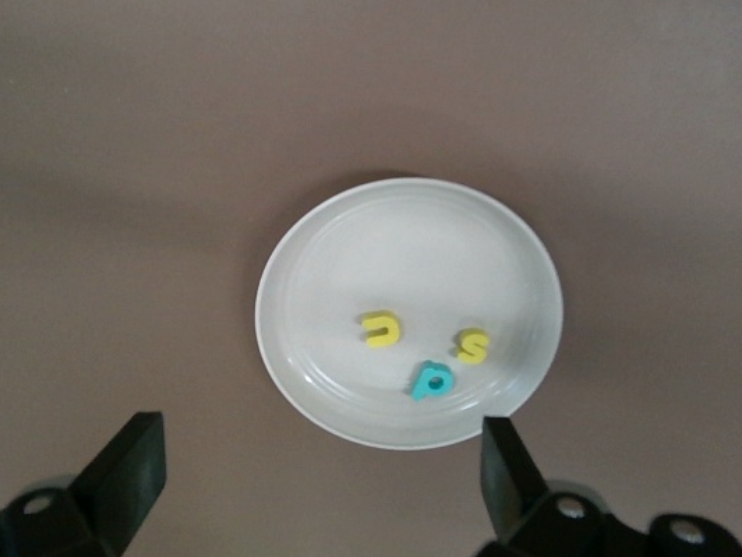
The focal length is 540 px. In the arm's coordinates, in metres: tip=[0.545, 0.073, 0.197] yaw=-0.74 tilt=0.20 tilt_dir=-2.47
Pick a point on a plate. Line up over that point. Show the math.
Plate: at (331, 257)
Where the gripper would land: (353, 230)
Offset right in the picture: about -0.014 m
Offset up in the picture: about -0.020 m
Picture right, in the arm's axes = (cos(yaw), sin(yaw)) = (cos(-0.74), sin(-0.74)) = (0.738, -0.674)
Picture up, in the arm's axes = (-sin(yaw), cos(yaw)) = (0.674, 0.738)
Move = offset right * picture right + offset up * picture up = -0.014 * (0.738, -0.674) + (-0.020) * (0.674, 0.738) = (-0.024, -0.005) m
New position = tip + move = (0.545, 0.073) + (-0.024, -0.005) = (0.521, 0.068) m
Length of the move = sqrt((-0.024)^2 + (-0.005)^2) = 0.025 m
Lined up already (within 0.02 m)? 0.025 >= 0.02, so no
